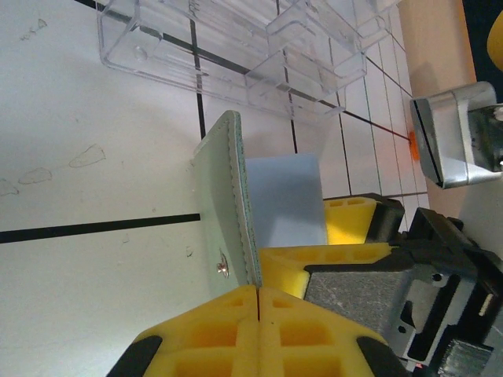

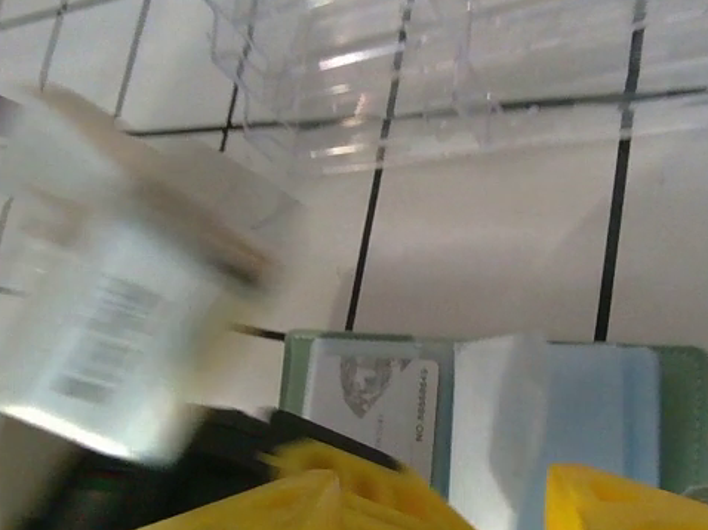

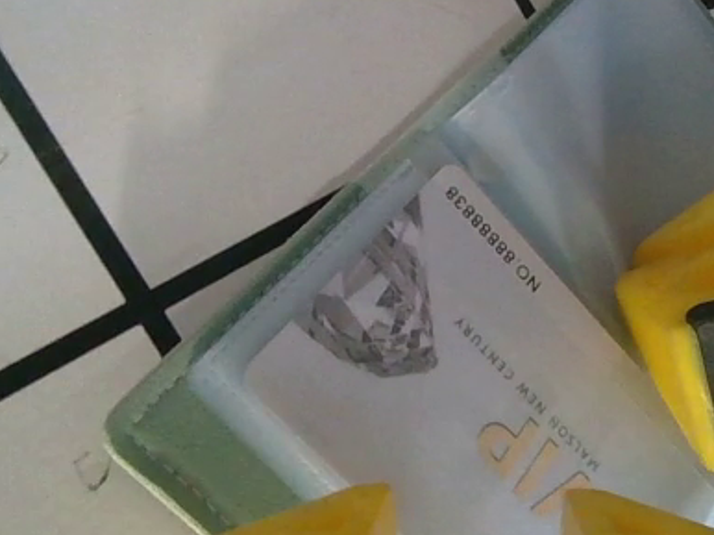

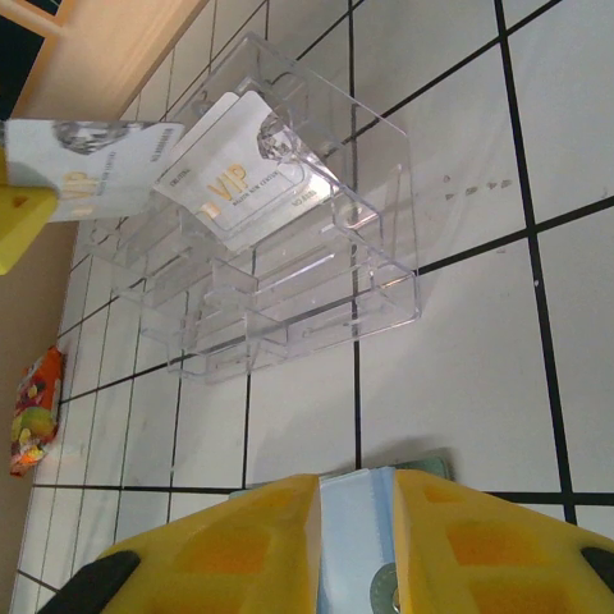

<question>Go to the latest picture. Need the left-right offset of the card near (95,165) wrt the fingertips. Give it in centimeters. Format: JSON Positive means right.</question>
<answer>{"right_cm": -9.4}</answer>
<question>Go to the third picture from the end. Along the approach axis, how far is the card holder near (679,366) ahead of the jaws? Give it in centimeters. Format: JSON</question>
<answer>{"estimate_cm": 7.8}</answer>
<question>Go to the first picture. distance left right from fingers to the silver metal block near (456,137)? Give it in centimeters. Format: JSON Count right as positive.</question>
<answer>{"right_cm": 8.1}</answer>
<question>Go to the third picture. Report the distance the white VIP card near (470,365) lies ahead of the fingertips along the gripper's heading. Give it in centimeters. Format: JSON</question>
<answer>{"estimate_cm": 3.7}</answer>
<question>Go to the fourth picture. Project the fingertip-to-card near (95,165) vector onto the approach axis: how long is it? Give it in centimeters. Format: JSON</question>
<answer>{"estimate_cm": 12.1}</answer>
